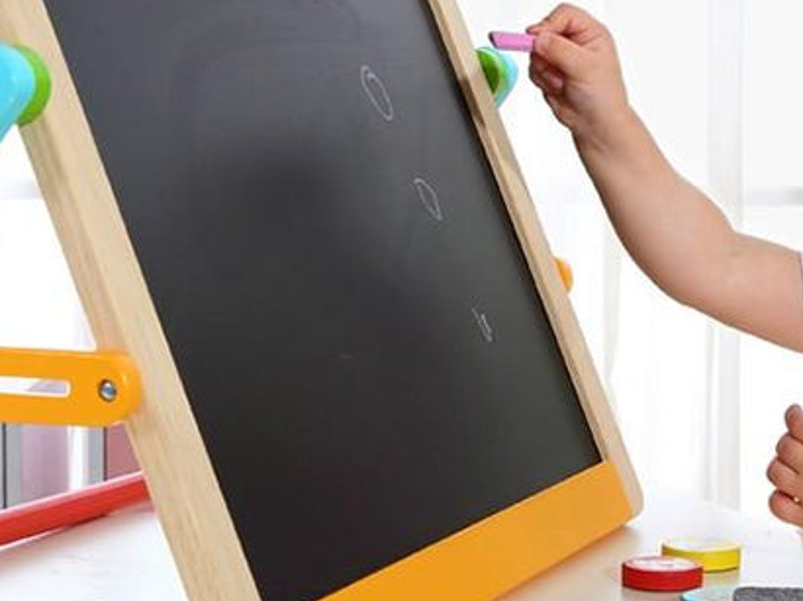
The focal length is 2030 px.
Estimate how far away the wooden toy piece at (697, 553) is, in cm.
92.4
